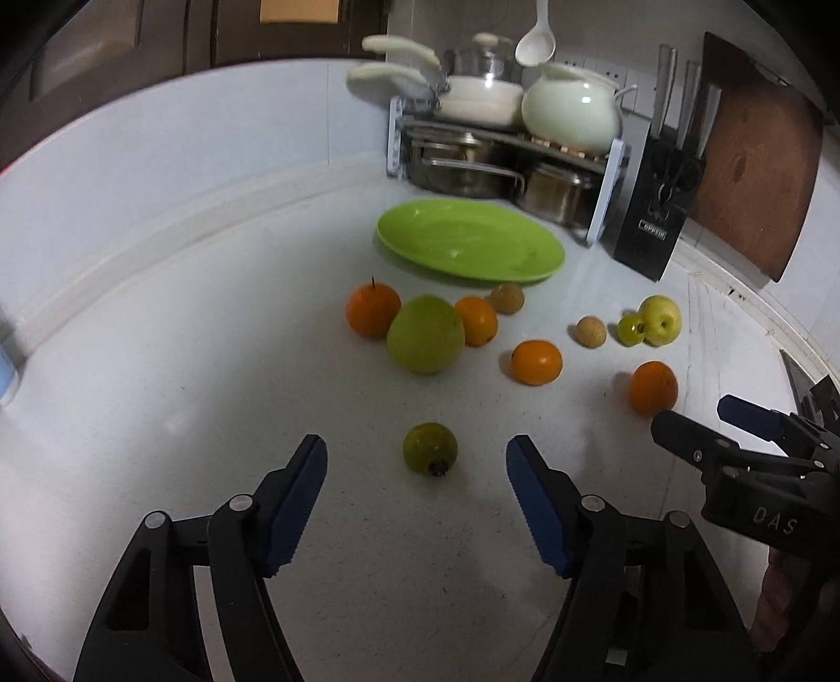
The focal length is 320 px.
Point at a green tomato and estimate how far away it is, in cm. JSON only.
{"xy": [430, 446], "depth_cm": 15.5}
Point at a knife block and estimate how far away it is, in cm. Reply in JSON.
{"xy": [649, 254], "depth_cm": 35.1}
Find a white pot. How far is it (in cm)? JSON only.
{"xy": [570, 107], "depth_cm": 29.3}
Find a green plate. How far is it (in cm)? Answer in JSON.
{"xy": [473, 240], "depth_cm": 36.5}
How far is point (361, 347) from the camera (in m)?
0.233
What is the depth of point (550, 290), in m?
0.309
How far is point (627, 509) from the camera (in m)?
0.149
